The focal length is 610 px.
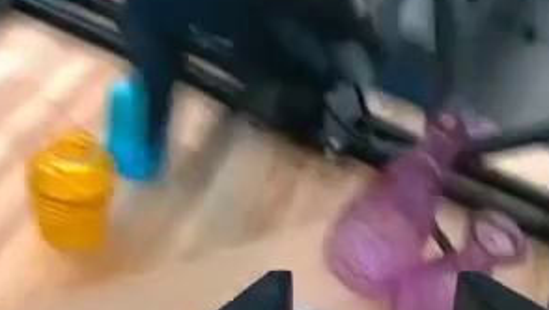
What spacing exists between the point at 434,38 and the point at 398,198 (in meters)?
0.175

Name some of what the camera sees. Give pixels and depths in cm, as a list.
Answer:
- pink vases [408, 254]: 39.5 cm

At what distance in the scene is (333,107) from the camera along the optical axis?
0.715 m

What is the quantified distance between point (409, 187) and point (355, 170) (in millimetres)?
340

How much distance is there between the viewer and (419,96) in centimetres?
22.5

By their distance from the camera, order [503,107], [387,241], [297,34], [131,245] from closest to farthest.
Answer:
1. [297,34]
2. [387,241]
3. [131,245]
4. [503,107]

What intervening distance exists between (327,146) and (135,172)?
0.223m

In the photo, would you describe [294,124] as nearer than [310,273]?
No

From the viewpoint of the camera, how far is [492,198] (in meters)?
0.725

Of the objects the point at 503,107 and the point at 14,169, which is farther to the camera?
the point at 503,107

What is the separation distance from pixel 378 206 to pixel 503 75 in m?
2.320

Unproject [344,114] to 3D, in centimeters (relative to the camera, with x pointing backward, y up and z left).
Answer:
(-72.0, 4.7, -8.4)

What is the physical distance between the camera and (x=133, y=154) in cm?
59.9

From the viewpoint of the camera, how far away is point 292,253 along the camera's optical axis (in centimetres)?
42.7

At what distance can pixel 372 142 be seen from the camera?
71.5 cm

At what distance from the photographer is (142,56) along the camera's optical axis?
23.9cm

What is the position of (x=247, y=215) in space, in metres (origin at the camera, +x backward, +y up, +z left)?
(-0.626, -0.063, 0.027)

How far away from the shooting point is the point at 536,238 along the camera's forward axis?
0.717 metres
